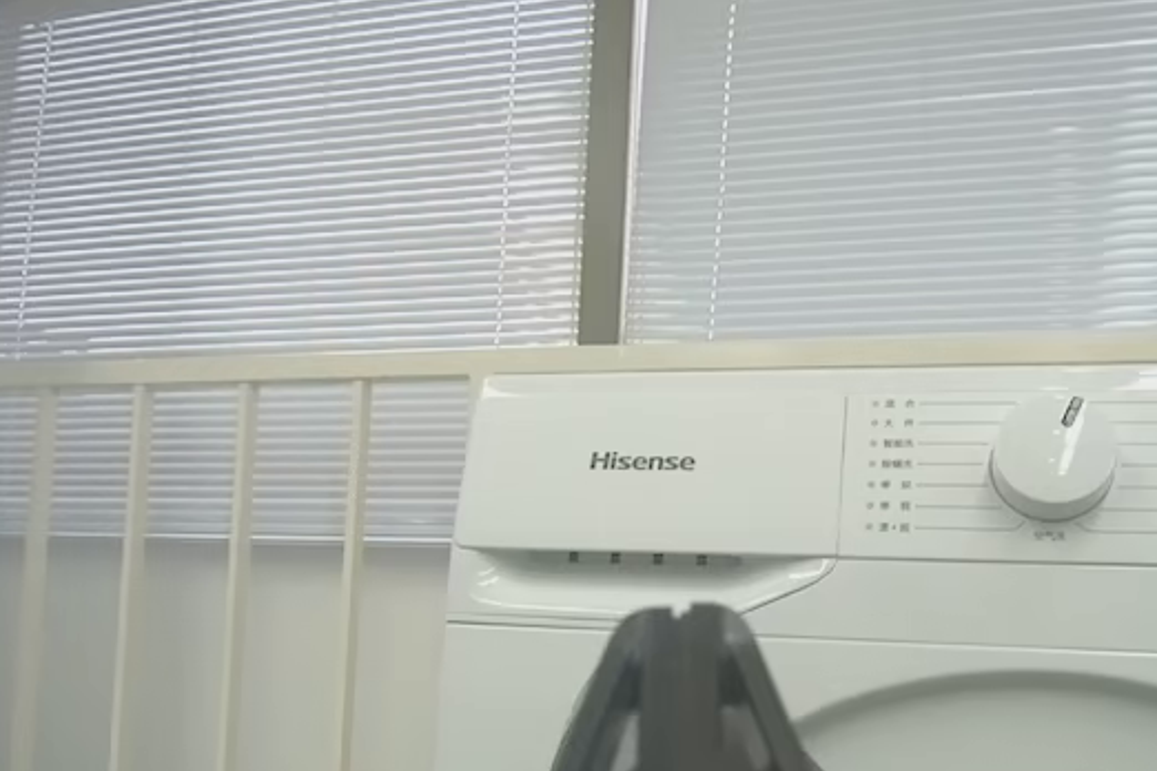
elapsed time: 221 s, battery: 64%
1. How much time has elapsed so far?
The elapsed time is 221 s.
2. Guess how far the pale railing at (125, 643) is from the lens.
about 1.540 m
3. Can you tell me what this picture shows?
A dark gripper points at the front of a white Hisense washing machine, with a cream railing and windows covered by blinds behind it.
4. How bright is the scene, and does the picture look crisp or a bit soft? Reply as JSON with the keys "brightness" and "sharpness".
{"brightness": "bright", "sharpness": "a bit soft"}
